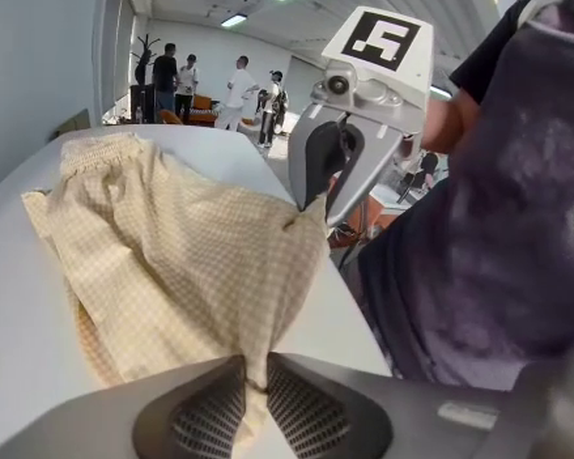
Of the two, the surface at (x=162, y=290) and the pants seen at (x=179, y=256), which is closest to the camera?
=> surface at (x=162, y=290)
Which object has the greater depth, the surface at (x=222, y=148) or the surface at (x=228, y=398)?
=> surface at (x=222, y=148)
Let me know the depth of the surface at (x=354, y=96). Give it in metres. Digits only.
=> 0.154
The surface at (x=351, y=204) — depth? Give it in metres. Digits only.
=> 0.158
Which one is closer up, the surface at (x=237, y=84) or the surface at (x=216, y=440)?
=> surface at (x=216, y=440)
